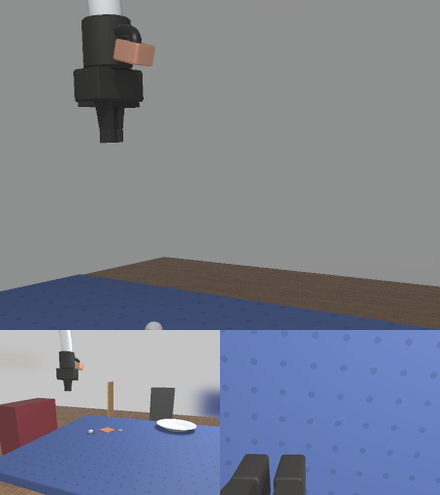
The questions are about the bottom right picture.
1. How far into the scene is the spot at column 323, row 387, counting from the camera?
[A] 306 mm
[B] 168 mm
[A] 306 mm
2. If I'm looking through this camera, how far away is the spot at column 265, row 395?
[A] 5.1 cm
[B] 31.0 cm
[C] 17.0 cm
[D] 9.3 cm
[B] 31.0 cm
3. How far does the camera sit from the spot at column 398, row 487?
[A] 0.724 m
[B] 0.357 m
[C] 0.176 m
[B] 0.357 m
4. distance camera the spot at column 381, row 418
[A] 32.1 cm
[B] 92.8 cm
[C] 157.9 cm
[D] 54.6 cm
[A] 32.1 cm
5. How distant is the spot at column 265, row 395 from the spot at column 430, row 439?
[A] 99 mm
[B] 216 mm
[B] 216 mm
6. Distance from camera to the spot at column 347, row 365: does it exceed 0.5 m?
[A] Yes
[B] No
[B] No
